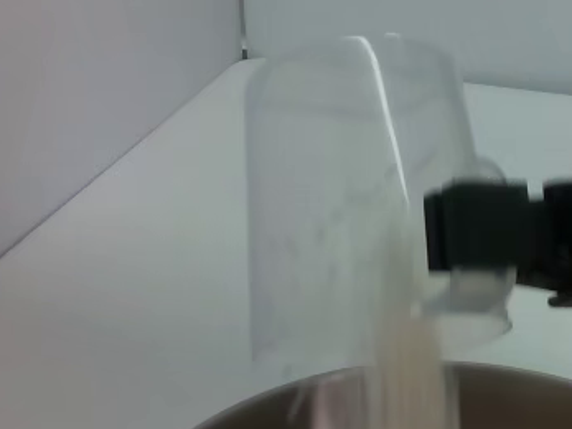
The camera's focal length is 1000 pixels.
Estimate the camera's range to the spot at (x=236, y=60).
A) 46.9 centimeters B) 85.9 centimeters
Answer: B
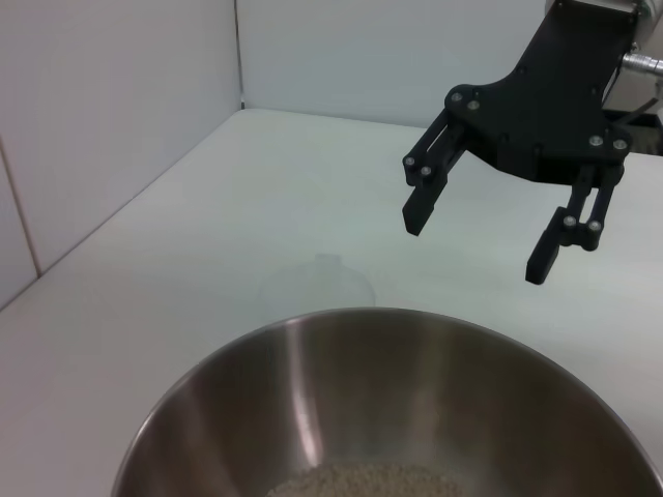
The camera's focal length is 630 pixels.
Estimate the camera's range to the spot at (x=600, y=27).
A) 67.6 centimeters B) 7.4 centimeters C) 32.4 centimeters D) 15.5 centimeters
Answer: C
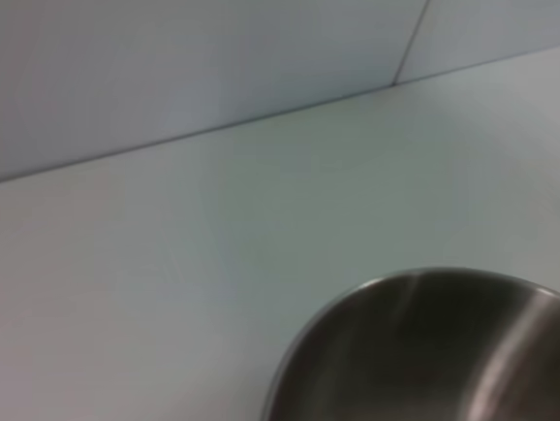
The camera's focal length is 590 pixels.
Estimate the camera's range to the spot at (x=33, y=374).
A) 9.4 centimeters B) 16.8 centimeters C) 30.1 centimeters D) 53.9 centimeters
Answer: C
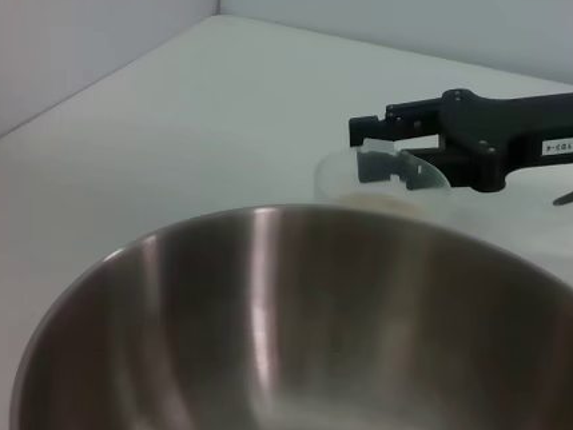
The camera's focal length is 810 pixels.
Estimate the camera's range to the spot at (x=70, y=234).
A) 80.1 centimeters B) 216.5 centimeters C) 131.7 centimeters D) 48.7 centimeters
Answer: D
